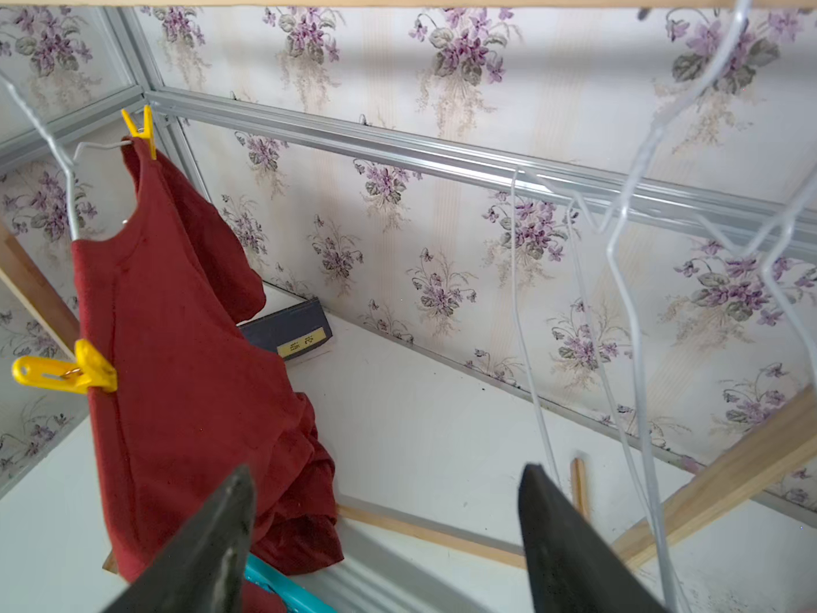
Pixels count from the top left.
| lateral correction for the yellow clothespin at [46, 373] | left |
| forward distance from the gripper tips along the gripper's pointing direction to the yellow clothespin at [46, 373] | 3.2 in |
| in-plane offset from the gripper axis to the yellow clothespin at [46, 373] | left by 6.5 in, down by 1.6 in |
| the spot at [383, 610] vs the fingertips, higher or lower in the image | lower |
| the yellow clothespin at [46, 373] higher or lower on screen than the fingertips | higher |
